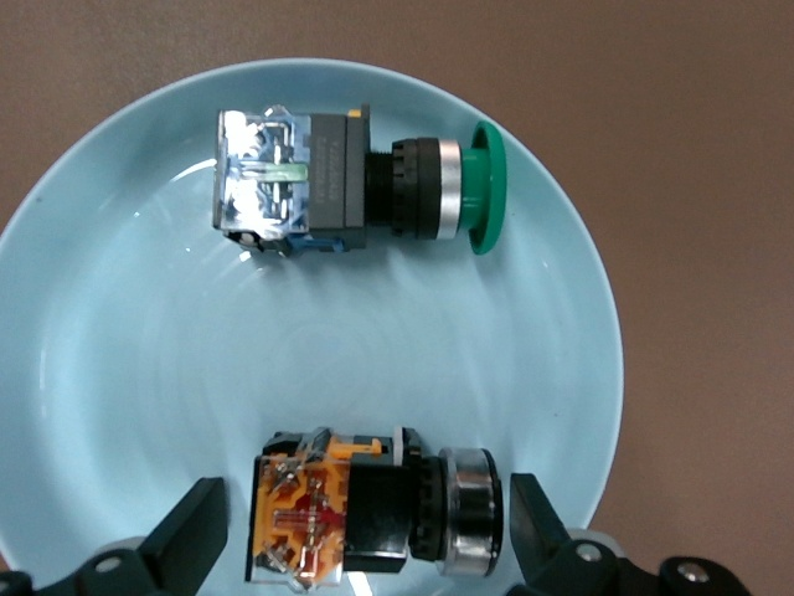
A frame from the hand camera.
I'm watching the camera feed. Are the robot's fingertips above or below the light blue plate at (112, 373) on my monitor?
In the image, the robot's fingertips are below the light blue plate at (112, 373).
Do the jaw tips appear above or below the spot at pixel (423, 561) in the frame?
The jaw tips appear above the spot at pixel (423, 561) in the frame.
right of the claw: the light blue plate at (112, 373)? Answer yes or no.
No.
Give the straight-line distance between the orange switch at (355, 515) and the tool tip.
Looks like 36mm.
